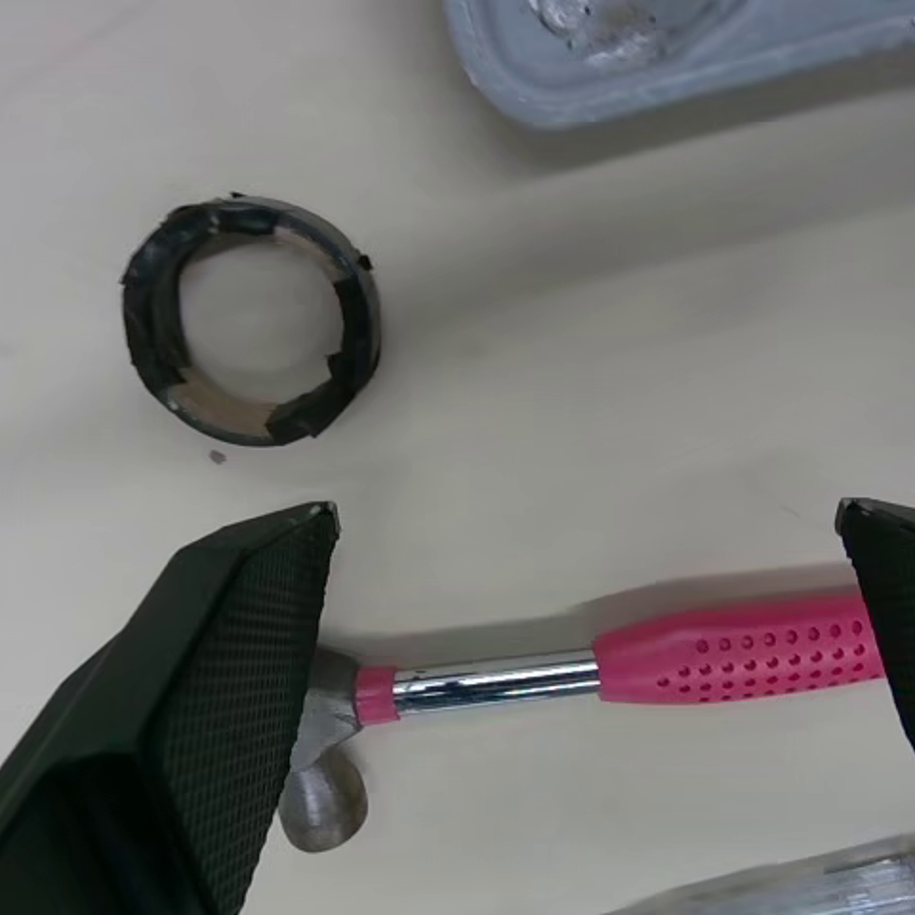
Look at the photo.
> What width must the gripper clear to close on the black tape roll? Give it in centimetres. Leave out the unit.
4.4
> How far does the pink handle at [807, 643] sit from the hammer at [734, 652]? Give it in centimetres. Leave out the unit.
1.6
> From where this photo was taken, how far away is the black tape roll? Give it in centimetres. Leave out the unit.
14.2
> Find the distance between the hammer and the camera. Give it in centimetres. Leave out the unit.
16.5
